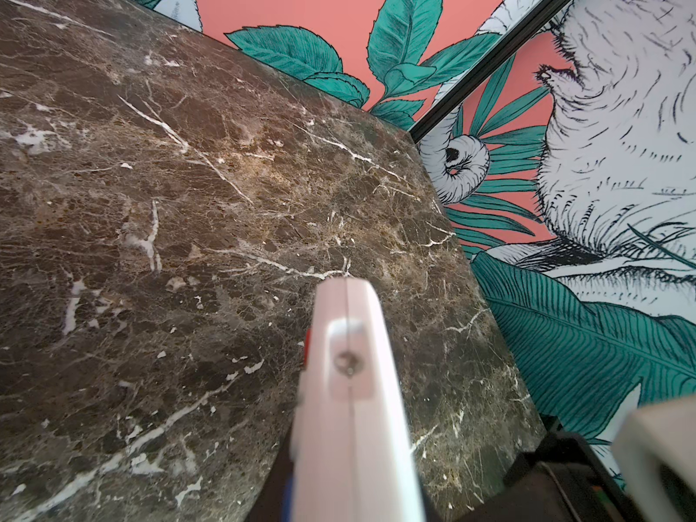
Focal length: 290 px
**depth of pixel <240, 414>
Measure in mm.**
Approximately 257mm.

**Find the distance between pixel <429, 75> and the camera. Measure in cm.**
70cm from the camera.

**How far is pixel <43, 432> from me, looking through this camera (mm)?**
Close to 181mm.

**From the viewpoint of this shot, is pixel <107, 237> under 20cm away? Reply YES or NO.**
NO.

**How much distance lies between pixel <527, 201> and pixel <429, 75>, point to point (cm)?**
approx 36cm

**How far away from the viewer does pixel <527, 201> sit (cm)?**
About 67cm.

